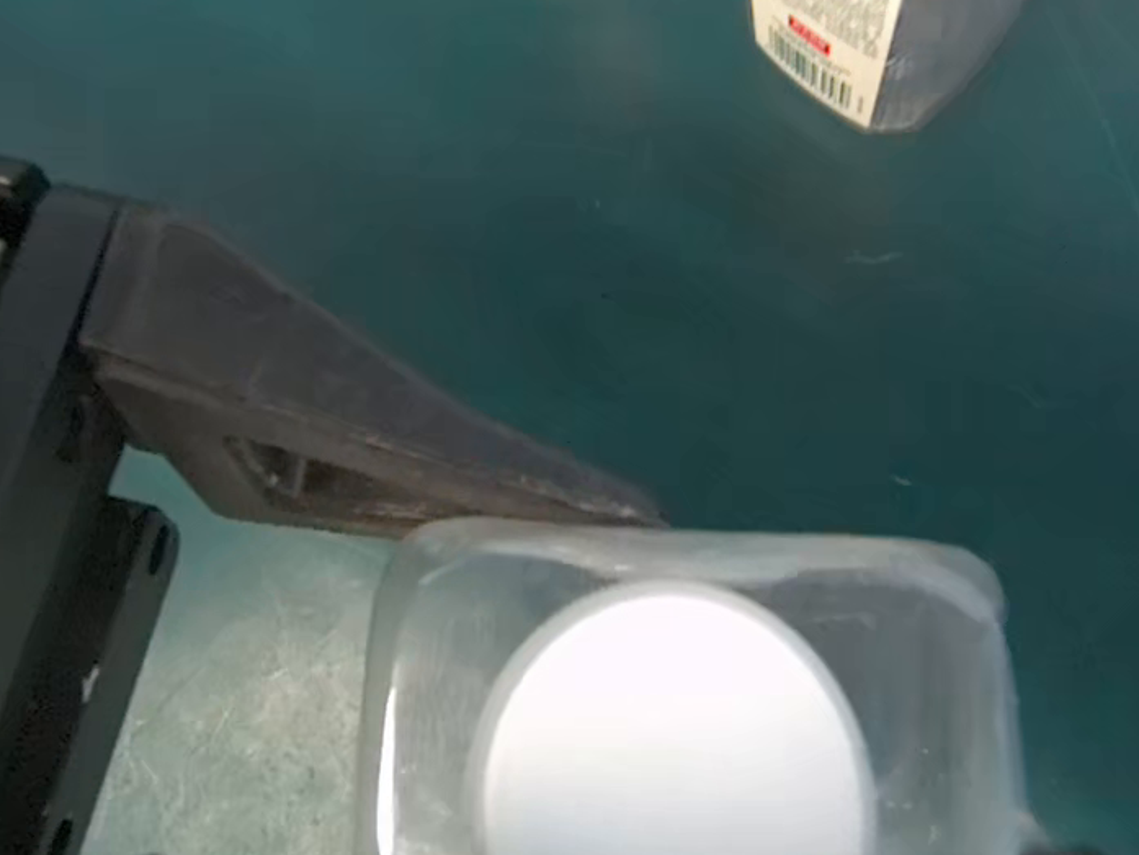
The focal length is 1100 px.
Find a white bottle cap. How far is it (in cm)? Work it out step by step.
Location: (678, 806)
Edge pixels: (477, 824), (873, 809)
Span in pixels = √((873 − 477)² + (824 − 809)²) = 396 px
True span ≈ 3.7 cm
Depth = focal length × true span ÷ span in pixels = 1100 × 3.7 ÷ 396 = 10.3 cm
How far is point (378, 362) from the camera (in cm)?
14.3
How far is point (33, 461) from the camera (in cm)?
12.4
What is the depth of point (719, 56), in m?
0.303
